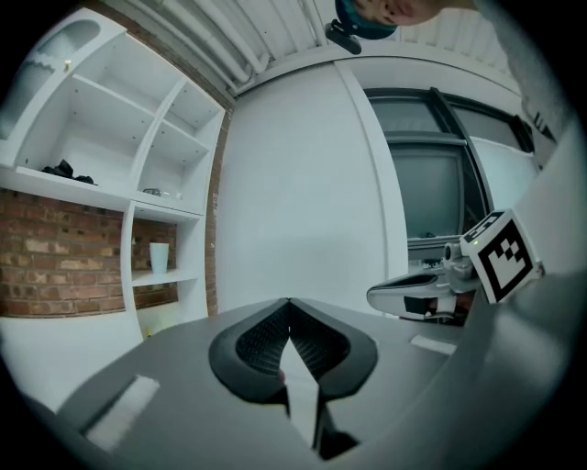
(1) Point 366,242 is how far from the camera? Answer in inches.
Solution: 23.0
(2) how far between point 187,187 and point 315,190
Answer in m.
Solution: 0.658
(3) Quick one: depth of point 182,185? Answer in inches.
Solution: 23.8
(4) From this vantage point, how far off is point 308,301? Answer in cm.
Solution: 10.1
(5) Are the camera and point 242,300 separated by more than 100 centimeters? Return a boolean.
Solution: false
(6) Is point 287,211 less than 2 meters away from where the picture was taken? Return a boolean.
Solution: true
